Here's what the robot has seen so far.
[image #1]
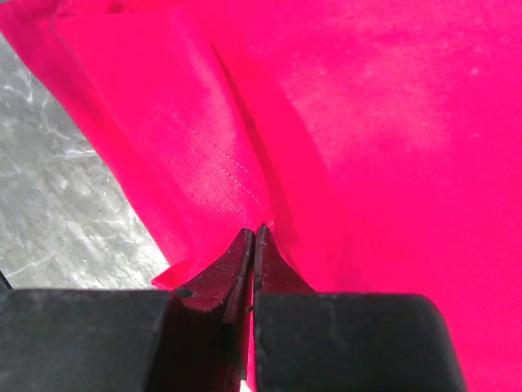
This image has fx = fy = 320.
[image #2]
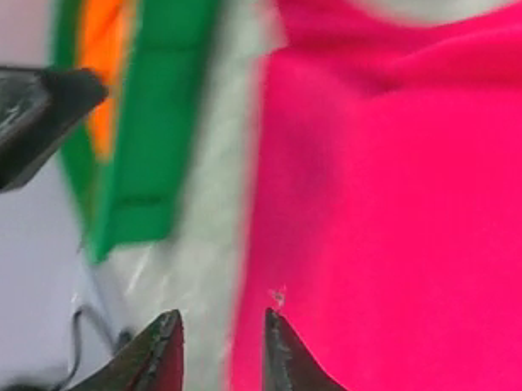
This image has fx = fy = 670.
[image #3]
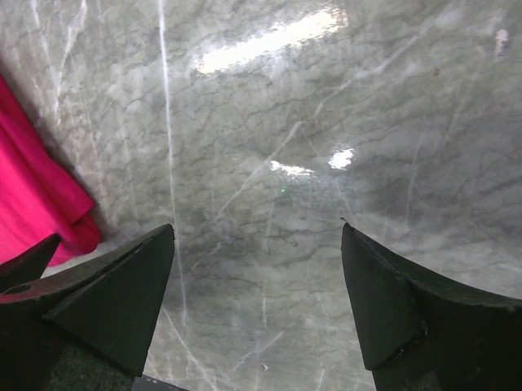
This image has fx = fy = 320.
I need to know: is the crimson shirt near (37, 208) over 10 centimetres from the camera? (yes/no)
Yes.
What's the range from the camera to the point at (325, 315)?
20.6 centimetres.
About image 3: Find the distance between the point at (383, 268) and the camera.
9.3 centimetres.
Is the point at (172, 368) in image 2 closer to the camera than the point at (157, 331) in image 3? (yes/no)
Yes.
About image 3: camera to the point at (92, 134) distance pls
23.5 centimetres.
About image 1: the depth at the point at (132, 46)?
19.7 centimetres.
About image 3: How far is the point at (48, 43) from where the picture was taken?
21.5 centimetres.
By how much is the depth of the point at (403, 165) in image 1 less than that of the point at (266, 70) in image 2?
15.3 centimetres.
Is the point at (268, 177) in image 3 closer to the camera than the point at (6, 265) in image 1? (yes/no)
Yes.
